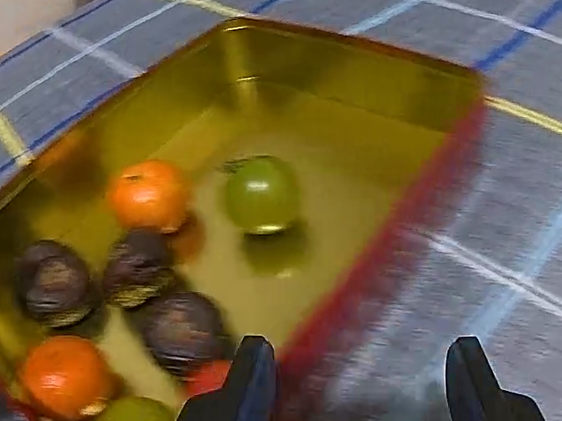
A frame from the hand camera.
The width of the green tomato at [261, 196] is 0.035 meters.
